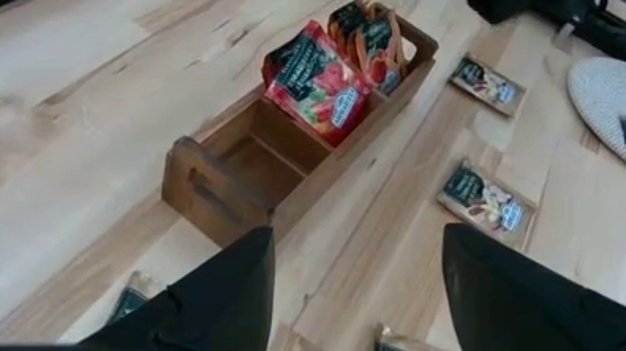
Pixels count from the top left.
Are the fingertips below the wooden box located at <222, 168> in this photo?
Yes
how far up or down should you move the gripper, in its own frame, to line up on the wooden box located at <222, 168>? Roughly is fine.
Down by 5 centimetres
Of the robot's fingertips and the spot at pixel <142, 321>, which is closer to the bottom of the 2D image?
The spot at pixel <142, 321>
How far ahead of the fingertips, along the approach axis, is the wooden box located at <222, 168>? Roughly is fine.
17 centimetres
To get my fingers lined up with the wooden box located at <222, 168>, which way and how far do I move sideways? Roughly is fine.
Left by 6 centimetres
